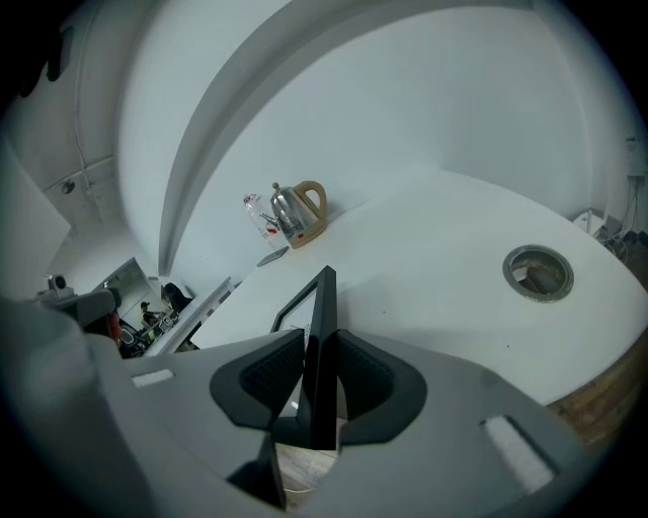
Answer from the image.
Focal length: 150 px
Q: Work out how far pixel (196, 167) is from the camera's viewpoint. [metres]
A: About 0.712 metres
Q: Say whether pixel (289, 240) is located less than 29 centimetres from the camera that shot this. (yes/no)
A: No
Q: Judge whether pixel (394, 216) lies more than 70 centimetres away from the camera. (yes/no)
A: No
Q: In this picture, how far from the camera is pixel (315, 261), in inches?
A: About 14.3 inches
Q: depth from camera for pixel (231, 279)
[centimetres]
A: About 132.1 centimetres
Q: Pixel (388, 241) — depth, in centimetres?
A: About 25.6 centimetres
